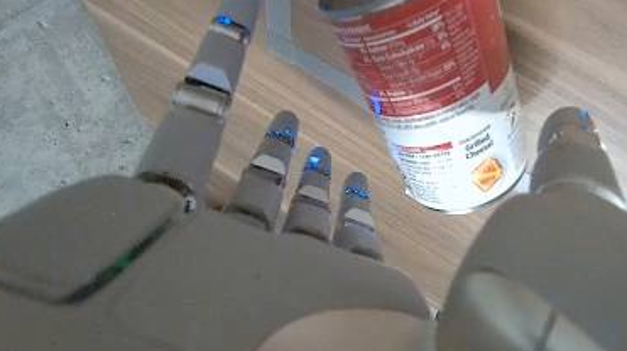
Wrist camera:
Q1. How far off is the can located at x=426, y=63 from whoever took this picture? Reply in plain English.
A1. 12.6 cm.

Q2. Tell me the distance between the camera and the point at x=555, y=105. Reply in plain English.
A2. 17.2 cm.

Q3. I wonder if the point at x=416, y=172 is further away from the camera than the point at x=281, y=70.
A3. No.

